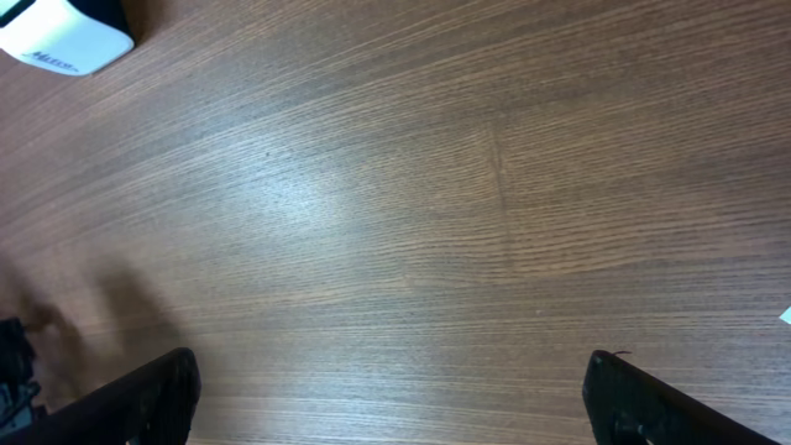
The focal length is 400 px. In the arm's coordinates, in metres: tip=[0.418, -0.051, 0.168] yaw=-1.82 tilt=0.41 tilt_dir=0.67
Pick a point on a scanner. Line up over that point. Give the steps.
Scanner: at (68, 38)
Going straight down, the gripper lands at: (483, 229)
Error right in the image ≈ -0.316 m
Error up in the image ≈ 0.133 m
Image right, in the arm's axes = (cos(yaw), sin(yaw)) = (cos(-1.82), sin(-1.82)) = (-0.247, -0.969)
Image up, in the arm's axes = (-sin(yaw), cos(yaw)) = (0.969, -0.247)
Move = error right · image right + error up · image up = -0.316 · (-0.247, -0.969) + 0.133 · (0.969, -0.247) = (0.207, 0.273) m
Goal = tip + move = (0.418, -0.051) + (0.207, 0.273) = (0.625, 0.222) m
Distance to move = √(0.207² + 0.273²) = 0.343 m
Lined up before moving (within 0.02 m)? 0.343 ≥ 0.02, so no
